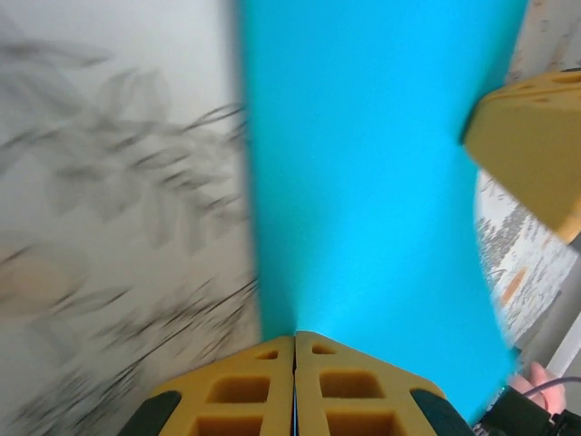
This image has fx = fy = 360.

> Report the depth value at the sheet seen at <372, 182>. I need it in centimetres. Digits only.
8.7
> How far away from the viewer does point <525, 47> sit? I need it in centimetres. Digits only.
11.2
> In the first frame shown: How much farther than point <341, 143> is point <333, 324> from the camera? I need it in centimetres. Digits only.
3.1
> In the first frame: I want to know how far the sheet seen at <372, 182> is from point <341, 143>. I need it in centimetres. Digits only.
1.8
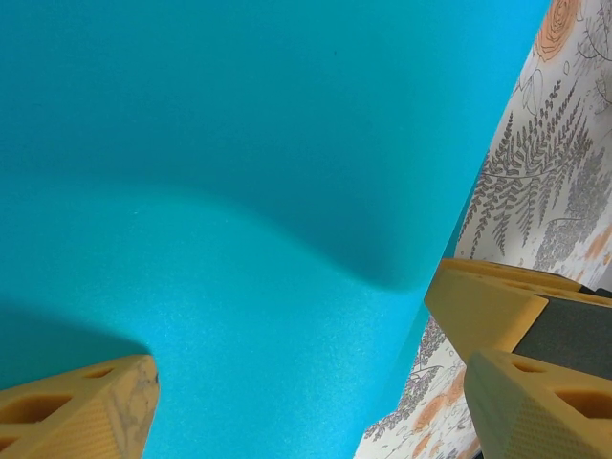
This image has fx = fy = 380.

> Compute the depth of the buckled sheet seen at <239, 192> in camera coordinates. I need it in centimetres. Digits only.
9.2
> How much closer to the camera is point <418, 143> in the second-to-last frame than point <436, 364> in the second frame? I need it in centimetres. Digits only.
13.1
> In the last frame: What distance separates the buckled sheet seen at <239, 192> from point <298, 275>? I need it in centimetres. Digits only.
3.5
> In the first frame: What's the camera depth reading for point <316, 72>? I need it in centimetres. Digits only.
6.2
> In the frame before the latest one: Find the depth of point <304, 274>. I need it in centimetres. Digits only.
8.5
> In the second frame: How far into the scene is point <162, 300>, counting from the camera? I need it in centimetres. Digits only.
8.9
